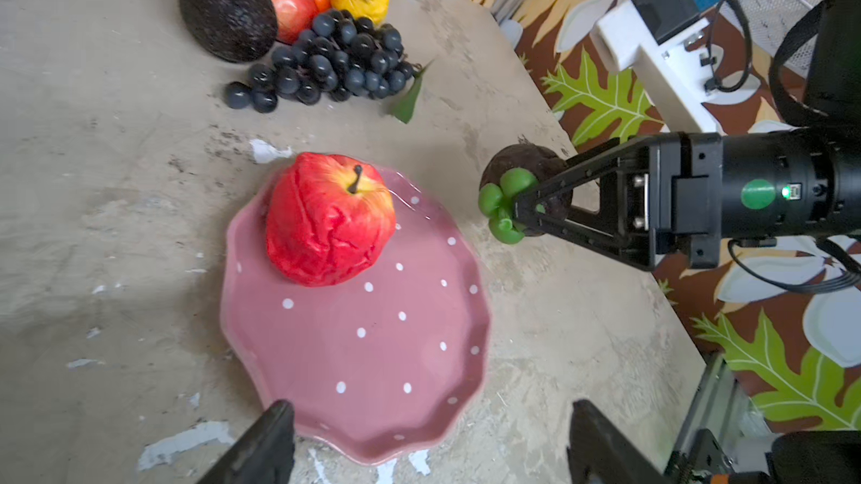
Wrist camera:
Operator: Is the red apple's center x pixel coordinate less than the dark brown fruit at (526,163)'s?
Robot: Yes.
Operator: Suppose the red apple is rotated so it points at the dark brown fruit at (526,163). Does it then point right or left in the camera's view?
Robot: Right.
